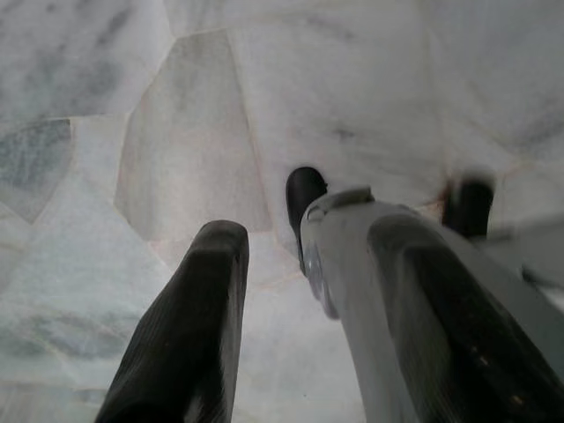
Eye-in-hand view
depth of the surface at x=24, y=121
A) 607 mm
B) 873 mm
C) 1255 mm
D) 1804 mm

A

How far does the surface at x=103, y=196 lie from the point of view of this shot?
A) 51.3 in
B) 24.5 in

B

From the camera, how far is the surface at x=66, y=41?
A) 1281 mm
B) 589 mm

B

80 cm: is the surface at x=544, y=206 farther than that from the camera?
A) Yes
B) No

B

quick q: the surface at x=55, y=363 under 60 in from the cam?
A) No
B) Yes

B

